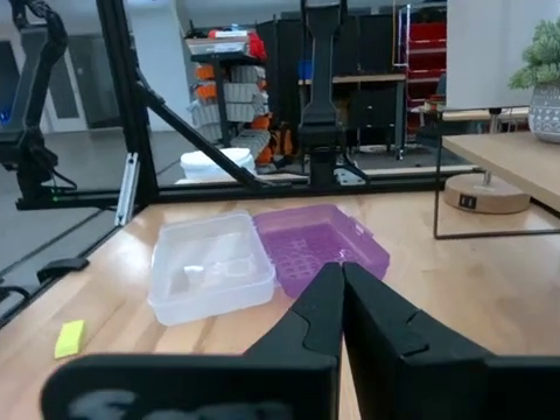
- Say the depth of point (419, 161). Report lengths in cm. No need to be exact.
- I'd say 337 cm.
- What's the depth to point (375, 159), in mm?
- I'd estimate 3635 mm.
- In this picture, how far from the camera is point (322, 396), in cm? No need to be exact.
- The depth is 4 cm.
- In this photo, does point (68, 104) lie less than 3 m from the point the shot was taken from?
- No.
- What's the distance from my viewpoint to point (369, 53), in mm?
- Roughly 3715 mm from the viewpoint.
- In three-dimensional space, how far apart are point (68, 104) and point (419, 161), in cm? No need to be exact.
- 396 cm
